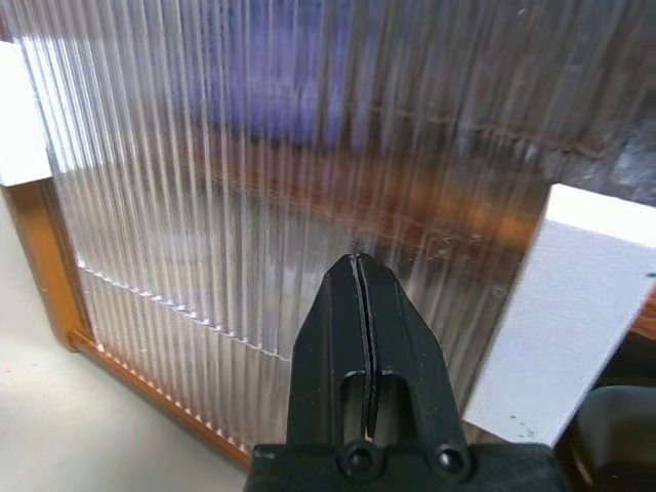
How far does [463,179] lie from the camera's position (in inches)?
3.61

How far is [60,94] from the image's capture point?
161 mm

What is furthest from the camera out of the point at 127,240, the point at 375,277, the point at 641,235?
the point at 127,240

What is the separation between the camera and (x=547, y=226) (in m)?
0.072

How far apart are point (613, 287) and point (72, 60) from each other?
183 mm

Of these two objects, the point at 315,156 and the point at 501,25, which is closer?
the point at 501,25

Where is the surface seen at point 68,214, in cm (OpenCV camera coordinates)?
(-12.4, -1.5, 19.5)

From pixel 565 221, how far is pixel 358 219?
5.1 cm

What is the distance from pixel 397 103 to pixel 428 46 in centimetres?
1.3

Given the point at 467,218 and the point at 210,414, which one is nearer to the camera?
the point at 467,218

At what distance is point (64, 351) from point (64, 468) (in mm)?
83

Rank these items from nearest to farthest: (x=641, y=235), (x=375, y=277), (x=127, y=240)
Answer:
(x=641, y=235) → (x=375, y=277) → (x=127, y=240)

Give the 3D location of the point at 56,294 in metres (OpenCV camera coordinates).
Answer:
(-0.163, 0.030, 0.246)

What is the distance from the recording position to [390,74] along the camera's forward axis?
0.299ft

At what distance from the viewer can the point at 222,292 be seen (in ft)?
0.520

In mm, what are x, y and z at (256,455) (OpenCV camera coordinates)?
(-10, 32, 60)

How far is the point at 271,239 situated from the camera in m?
0.132

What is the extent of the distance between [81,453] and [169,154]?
18.9 centimetres

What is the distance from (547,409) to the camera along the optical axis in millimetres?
84

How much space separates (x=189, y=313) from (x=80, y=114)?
9.2 centimetres

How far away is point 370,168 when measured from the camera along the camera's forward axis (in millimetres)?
102

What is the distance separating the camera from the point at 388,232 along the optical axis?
0.106 meters

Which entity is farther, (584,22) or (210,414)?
(210,414)
